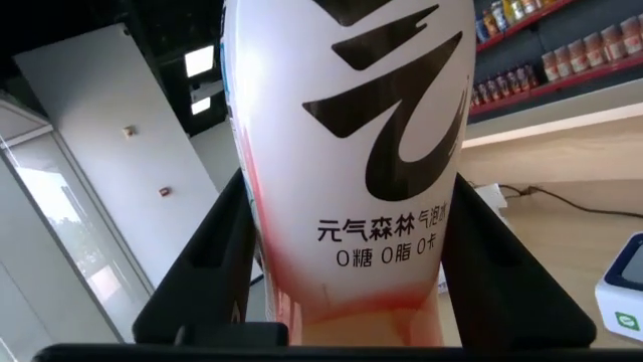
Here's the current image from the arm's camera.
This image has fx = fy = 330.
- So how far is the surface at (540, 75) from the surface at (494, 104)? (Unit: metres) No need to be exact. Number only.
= 0.3
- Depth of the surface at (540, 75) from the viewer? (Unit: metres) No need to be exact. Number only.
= 2.1
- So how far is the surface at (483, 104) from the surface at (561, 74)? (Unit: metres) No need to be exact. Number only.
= 0.5
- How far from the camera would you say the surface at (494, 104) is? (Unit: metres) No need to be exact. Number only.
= 2.2
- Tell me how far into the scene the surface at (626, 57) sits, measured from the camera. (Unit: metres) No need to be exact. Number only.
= 1.6
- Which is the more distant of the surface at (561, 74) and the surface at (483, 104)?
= surface at (483, 104)
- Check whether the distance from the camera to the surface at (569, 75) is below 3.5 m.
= yes
